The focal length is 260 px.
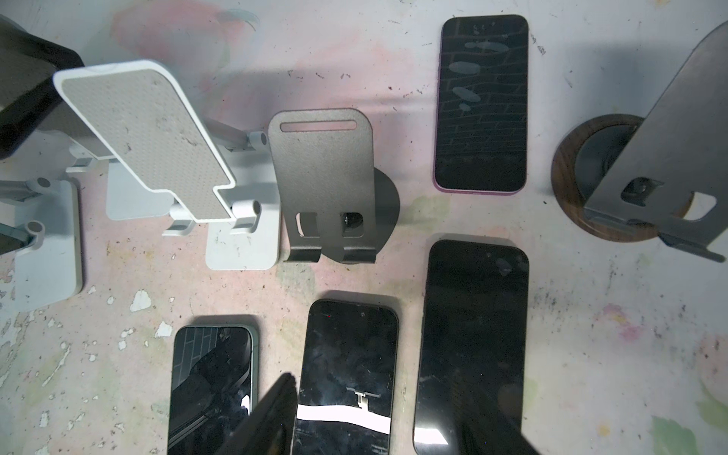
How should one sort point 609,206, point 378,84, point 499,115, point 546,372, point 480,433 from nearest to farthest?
point 480,433, point 609,206, point 546,372, point 499,115, point 378,84

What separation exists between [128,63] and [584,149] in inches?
11.28

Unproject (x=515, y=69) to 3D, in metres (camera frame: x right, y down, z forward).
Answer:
(0.120, -0.130, 0.212)

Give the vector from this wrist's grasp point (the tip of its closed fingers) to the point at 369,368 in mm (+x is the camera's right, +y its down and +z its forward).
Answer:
(0, 41, 97)

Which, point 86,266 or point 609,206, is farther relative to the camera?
point 86,266

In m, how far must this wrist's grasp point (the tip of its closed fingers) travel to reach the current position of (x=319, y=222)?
0.095

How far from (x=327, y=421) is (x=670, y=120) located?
0.886 ft

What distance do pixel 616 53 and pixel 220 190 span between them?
0.328 m

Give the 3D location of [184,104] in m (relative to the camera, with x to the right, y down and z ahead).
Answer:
(-0.094, -0.063, 0.129)

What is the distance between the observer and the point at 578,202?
191mm

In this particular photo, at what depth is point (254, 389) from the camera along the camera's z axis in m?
0.204

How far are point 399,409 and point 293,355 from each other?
0.300ft

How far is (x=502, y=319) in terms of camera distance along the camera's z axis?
7.28 inches

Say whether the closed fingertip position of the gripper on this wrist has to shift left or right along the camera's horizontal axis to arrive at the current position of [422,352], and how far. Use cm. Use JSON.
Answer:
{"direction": "right", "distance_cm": 3.9}

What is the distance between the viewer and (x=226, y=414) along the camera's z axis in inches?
7.96

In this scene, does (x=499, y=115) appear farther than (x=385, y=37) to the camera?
No

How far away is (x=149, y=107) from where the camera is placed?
13.1 centimetres

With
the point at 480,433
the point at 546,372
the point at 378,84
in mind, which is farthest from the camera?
the point at 378,84

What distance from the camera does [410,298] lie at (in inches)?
8.01

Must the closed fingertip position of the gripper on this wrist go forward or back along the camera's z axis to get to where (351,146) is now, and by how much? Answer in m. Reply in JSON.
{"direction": "forward", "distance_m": 0.045}

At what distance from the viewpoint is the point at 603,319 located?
185 millimetres

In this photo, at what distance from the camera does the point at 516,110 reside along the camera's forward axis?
0.207 m

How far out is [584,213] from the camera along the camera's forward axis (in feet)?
0.528

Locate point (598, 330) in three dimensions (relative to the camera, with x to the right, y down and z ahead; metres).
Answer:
(0.164, 0.062, 0.184)

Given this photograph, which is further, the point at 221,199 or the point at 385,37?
the point at 385,37

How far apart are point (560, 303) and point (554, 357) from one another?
0.120 feet

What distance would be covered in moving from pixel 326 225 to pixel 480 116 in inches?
6.06
